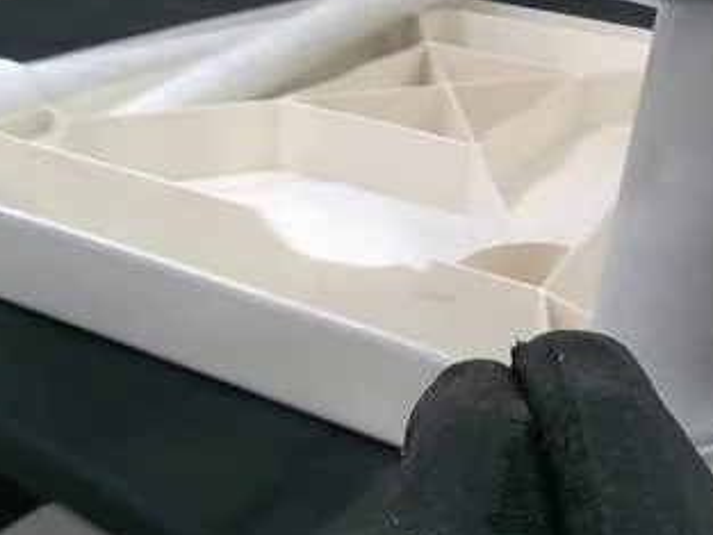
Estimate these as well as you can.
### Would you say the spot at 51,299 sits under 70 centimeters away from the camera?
yes

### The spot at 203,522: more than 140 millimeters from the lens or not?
yes

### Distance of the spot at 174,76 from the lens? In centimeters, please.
roughly 40.6 centimeters

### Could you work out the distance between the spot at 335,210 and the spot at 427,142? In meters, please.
roughly 0.046 meters

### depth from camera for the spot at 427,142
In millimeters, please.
roughly 371 millimeters

